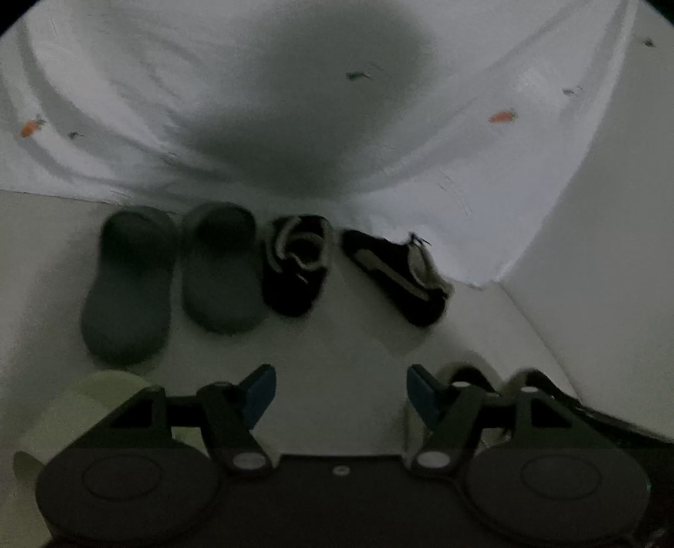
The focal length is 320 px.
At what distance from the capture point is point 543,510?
3.7 centimetres

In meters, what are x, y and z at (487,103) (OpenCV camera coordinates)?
(0.268, -0.355, 0.467)

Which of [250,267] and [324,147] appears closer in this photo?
[250,267]

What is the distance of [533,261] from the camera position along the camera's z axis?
69.4 cm

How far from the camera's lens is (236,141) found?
0.444 meters

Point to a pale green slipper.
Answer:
(84, 417)

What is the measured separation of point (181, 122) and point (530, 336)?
0.809 m

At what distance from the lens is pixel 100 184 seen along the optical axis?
40.0cm

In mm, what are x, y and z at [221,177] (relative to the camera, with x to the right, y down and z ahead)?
(-211, -197, 484)

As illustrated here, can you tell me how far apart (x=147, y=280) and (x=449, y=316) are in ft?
1.569

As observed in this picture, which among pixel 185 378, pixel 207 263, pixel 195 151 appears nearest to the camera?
pixel 185 378

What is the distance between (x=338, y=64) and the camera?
386 mm

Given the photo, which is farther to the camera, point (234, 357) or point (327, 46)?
point (327, 46)

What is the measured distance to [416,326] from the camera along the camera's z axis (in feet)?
1.567

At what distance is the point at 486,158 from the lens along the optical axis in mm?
551

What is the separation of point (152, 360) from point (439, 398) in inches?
10.91

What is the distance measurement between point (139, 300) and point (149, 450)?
0.278 metres

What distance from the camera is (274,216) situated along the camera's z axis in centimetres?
54.7
